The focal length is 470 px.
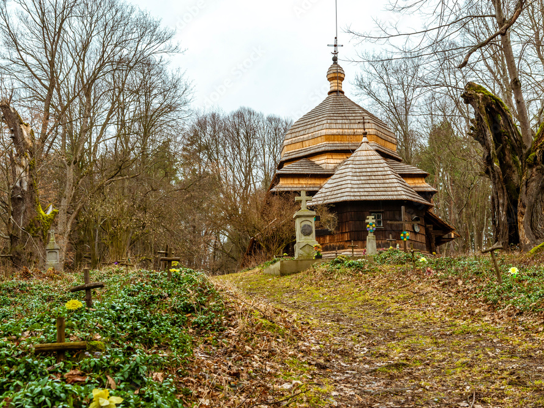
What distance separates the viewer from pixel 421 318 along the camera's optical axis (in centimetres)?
831

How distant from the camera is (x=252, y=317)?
265 inches

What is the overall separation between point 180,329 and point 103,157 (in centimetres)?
1722

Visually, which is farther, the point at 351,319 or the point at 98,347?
the point at 351,319

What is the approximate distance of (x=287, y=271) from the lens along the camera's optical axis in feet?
50.6

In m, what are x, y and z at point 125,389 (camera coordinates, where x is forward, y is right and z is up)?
(3.85, -1.22, -1.53)

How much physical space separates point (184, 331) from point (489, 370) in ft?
11.7

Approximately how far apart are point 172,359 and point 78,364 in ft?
3.38

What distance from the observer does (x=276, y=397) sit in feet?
15.2

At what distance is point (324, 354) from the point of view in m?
6.25

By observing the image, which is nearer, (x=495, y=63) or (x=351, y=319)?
(x=351, y=319)

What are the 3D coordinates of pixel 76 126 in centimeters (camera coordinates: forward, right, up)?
(1936, -816, 324)

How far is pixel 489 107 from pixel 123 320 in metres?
12.4

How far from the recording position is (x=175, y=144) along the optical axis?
1019 inches

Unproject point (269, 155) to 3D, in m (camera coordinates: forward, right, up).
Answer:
(35.34, -0.19, 3.66)

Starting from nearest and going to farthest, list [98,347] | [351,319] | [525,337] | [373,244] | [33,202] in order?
[98,347] < [525,337] < [351,319] < [33,202] < [373,244]

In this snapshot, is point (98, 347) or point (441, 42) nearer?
point (98, 347)

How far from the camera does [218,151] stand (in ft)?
111

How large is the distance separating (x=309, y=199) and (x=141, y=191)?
9271 millimetres

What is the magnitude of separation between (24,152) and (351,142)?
17862 mm

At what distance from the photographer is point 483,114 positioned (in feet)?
45.1

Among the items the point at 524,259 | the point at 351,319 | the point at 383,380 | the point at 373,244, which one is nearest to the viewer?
the point at 383,380

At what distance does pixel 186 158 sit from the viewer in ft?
71.0
